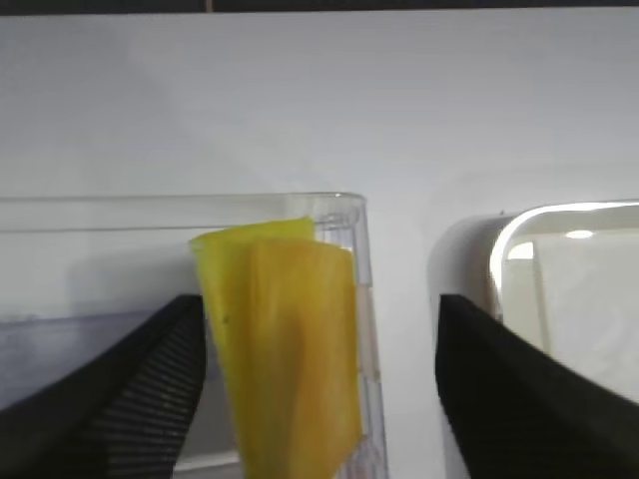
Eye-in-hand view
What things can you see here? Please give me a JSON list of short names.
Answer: ["yellow and orange-yellow item", "clear container", "pale container with shiny rim", "whitish surface", "two dark gripper fingers"]
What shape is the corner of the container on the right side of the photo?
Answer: Rounded
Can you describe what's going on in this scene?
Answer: A robot gripper's two dark, blurry fingers reach in from the bottom of the view. Between them is a yellow and orange-yellow item at the end of a clear container. A pale container with a shiny rim sits to the right, all on a whitish surface.
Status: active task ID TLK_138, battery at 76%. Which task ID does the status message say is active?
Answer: TLK_138
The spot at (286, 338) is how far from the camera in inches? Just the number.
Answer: 6.0
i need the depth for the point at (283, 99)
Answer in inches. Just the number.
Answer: 9.6
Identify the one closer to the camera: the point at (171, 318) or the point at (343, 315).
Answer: point at (171, 318)
